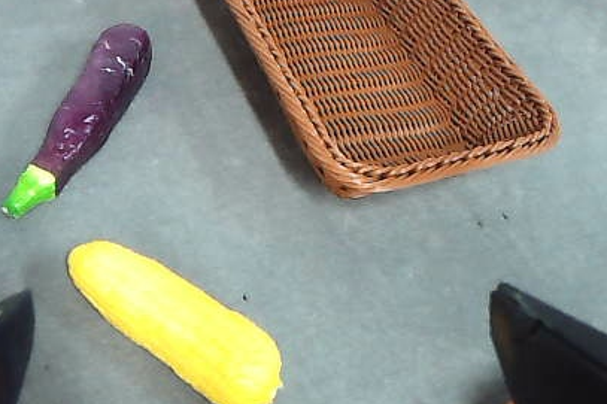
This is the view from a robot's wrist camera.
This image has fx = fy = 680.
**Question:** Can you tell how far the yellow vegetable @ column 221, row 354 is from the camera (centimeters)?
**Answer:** 34.1

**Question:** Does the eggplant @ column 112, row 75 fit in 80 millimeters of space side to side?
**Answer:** Yes.

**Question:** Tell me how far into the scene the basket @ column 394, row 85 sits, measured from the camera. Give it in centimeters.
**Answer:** 55.5

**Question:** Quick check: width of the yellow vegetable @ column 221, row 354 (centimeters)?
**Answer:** 4.1

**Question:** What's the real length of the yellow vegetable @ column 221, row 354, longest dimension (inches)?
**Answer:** 5.2

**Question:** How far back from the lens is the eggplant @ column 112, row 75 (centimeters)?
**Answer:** 44.9

